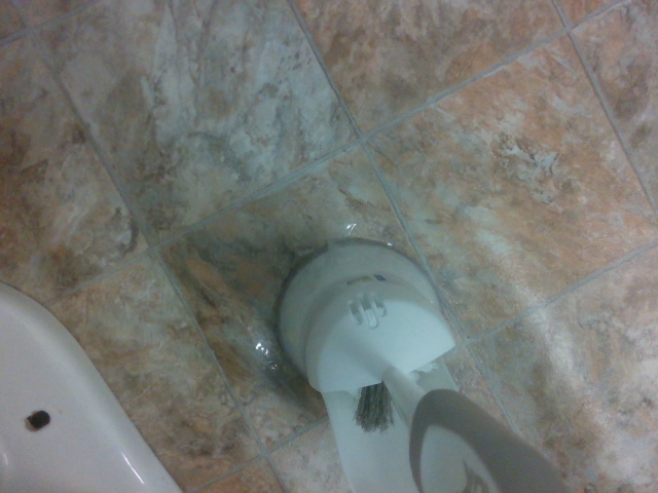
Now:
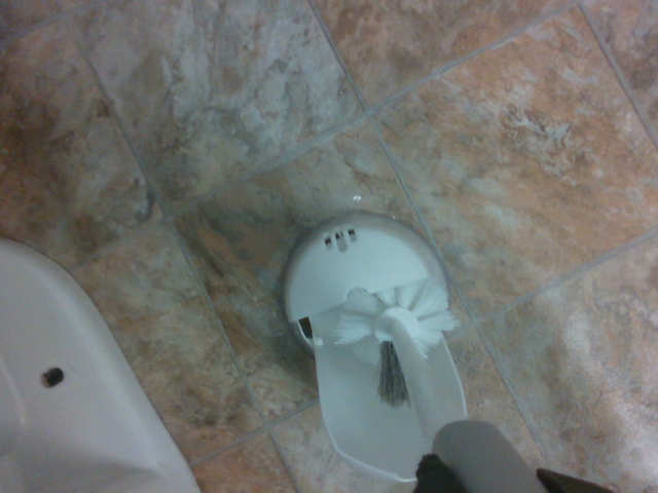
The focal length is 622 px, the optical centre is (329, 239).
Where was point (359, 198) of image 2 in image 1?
[353, 226]
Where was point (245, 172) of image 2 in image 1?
[235, 200]
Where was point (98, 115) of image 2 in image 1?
[73, 141]
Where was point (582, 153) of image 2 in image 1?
[568, 180]
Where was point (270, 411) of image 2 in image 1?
[268, 438]
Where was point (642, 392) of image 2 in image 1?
[618, 402]
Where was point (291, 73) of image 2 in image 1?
[282, 98]
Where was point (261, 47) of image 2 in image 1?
[250, 70]
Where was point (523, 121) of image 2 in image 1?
[514, 150]
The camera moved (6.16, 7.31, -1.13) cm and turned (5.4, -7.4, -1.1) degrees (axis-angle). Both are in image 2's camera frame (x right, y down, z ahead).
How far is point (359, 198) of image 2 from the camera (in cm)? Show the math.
Match in image 1: (353, 226)
Lens distortion: small
With the camera's turn undone = (353, 226) rotated by (-5.4, 7.4, 1.1) degrees = (434, 286)
Parallax in y = 286 − 198 = 88 px
Pixels from centre = 286 − 239 = 47 px
Depth = (focal length × move down − pixels from centre × move ahead) ÷ parallax = (622 × 7.31 − 47 × (-1.13)) ÷ 88 = (4546.82 − (-53.11)) ÷ 88 = 4599.93 ÷ 88 = 52.3 cm
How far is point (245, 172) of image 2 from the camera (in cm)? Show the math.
Match in image 1: (235, 200)
Lens distortion: small
With the camera's turn undone = (235, 200) rotated by (-5.4, 7.4, 1.1) degrees = (316, 258)
Parallax in y = 258 − 172 = 86 px
Pixels from centre = 258 − 239 = 19 px
Depth = (focal length × move down − pixels from centre × move ahead) ÷ parallax = (622 × 7.31 − 19 × (-1.13)) ÷ 86 = (4546.82 − (-21.47)) ÷ 86 = 4568.29 ÷ 86 = 53.1 cm
